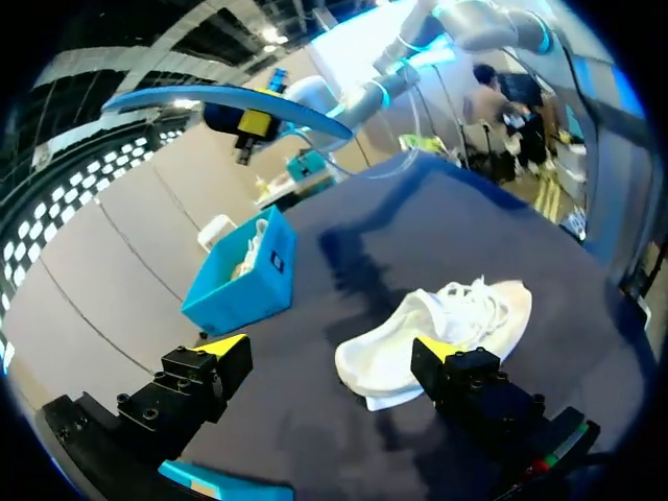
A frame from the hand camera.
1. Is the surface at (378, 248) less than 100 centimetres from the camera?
yes
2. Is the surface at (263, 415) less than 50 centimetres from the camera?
yes
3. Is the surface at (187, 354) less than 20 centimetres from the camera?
yes
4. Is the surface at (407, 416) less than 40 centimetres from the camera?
yes
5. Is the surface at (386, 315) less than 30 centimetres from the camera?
no
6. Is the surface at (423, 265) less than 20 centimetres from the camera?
no
